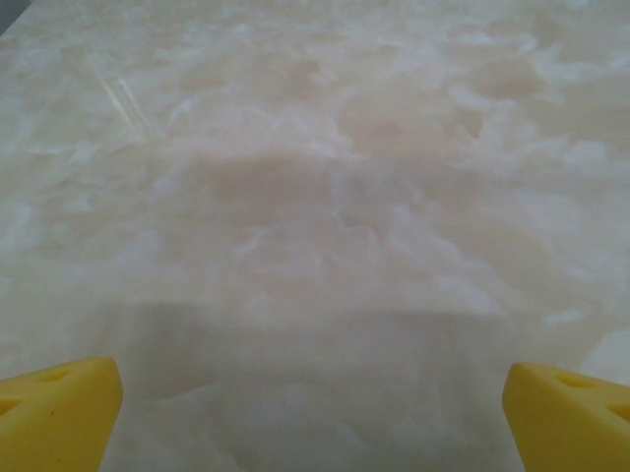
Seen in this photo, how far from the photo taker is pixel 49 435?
0.07 meters

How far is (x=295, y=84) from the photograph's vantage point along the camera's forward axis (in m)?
0.22

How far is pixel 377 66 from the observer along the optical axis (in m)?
0.22

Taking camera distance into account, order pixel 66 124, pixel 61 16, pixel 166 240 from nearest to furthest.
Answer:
pixel 166 240 < pixel 66 124 < pixel 61 16

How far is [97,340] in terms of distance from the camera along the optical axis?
0.476 feet

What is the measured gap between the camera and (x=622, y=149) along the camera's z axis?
0.17 metres

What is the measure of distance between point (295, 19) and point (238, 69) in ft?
0.21

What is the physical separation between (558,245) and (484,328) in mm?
48

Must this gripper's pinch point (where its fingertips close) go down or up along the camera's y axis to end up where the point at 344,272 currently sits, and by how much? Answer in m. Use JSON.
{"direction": "up", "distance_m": 0.021}

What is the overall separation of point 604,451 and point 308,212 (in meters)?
0.12

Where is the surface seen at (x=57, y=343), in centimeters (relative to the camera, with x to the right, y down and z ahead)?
(-9.6, 4.0, 14.6)

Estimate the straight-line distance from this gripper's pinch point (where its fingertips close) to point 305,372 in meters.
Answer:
0.04

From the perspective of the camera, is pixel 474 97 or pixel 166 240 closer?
pixel 166 240

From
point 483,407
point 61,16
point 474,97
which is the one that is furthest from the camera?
point 61,16

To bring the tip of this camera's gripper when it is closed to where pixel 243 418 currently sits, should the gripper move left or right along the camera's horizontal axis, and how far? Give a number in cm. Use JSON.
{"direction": "left", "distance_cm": 2.2}

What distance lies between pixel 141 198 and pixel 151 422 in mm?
102

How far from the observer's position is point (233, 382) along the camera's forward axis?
132 mm

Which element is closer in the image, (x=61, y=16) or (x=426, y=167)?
(x=426, y=167)

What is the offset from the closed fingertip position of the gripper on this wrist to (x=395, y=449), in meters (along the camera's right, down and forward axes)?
(0.025, 0.029, 0.022)

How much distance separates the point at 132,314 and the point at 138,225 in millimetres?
44

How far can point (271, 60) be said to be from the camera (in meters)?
0.24

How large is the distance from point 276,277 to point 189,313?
3.6 cm

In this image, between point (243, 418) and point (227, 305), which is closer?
point (243, 418)

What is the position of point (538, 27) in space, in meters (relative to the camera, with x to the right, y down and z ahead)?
(0.139, -0.128, 0.230)

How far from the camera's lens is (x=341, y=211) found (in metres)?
0.17

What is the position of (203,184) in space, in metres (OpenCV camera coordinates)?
(-0.050, -0.026, 0.185)

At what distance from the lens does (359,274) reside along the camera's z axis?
0.15 meters
